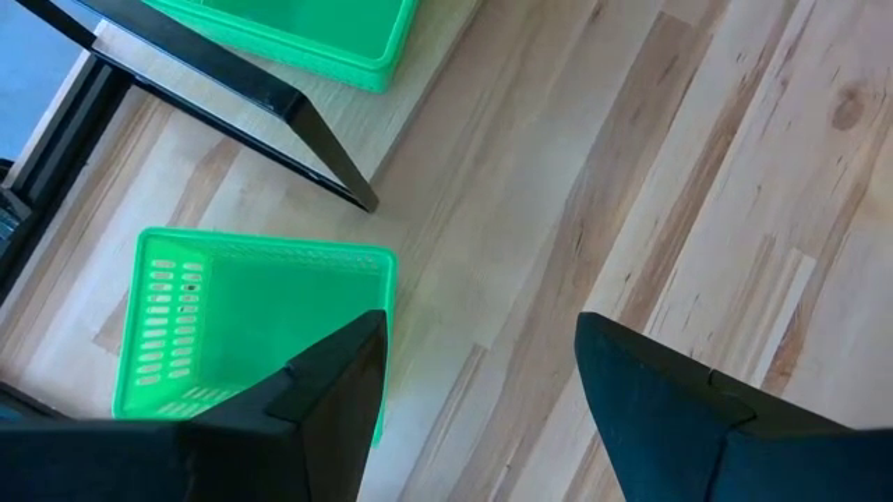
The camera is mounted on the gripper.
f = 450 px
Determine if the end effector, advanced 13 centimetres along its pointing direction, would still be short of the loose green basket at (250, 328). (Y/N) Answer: Y.
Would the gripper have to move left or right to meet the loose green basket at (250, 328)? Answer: Left.
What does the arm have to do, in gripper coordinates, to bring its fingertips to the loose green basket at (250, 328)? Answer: 14.8 centimetres to the left, then 9.8 centimetres down, then 17.8 centimetres forward.
